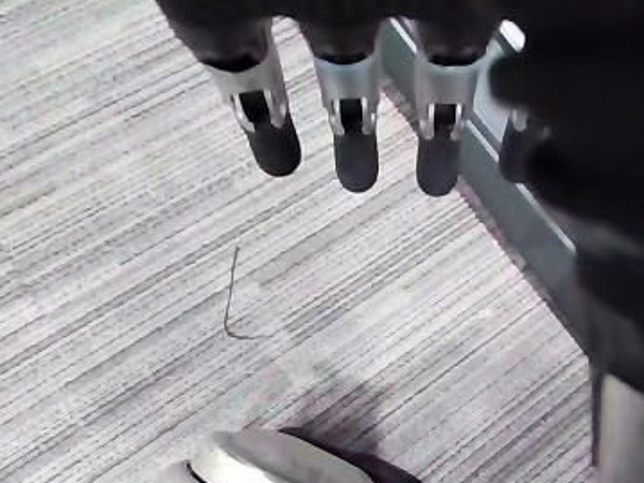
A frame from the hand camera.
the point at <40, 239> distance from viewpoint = 64.4 cm
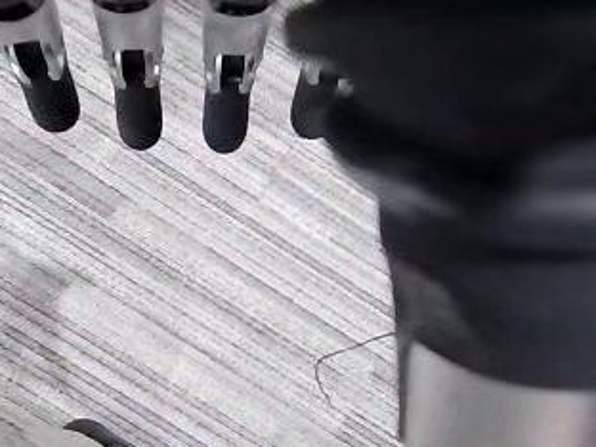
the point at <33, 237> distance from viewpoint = 53.5 cm
